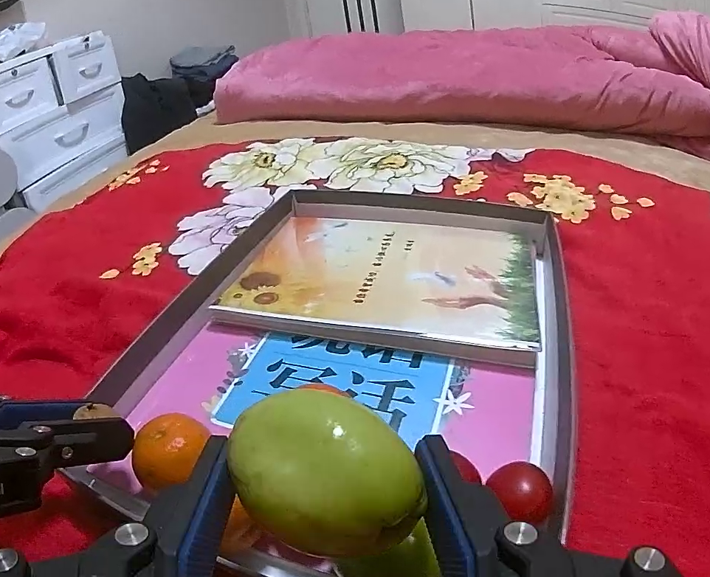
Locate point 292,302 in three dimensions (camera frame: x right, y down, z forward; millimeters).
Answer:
(-39, 9, 284)

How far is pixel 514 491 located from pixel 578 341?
12.7 cm

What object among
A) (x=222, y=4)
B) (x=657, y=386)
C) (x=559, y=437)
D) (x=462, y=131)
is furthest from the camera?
(x=222, y=4)

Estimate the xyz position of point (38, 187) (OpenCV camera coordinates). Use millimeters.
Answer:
(-963, -336, 1122)

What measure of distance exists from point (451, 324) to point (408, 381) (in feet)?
0.142

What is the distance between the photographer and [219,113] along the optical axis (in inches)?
32.44

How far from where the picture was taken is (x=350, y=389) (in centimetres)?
23.3

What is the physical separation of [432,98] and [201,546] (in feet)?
2.275

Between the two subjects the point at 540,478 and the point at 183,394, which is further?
the point at 183,394

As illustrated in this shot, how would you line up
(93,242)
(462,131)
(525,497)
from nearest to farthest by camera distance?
(525,497), (93,242), (462,131)

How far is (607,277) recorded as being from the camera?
28.8 centimetres

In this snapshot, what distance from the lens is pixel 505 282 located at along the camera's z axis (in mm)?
292

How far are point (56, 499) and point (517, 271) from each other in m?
0.317

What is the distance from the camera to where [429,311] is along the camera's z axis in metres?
0.268

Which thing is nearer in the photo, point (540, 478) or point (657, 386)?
point (540, 478)

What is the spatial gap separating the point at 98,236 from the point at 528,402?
42.5cm

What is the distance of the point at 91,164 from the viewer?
1313 millimetres

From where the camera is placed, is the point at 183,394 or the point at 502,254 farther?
the point at 502,254

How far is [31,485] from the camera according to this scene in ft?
0.323

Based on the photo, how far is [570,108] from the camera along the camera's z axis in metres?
0.596

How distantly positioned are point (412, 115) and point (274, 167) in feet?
0.962

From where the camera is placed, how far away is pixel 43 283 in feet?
1.162

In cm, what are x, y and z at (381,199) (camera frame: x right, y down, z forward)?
(2.3, -7.5, 37.8)
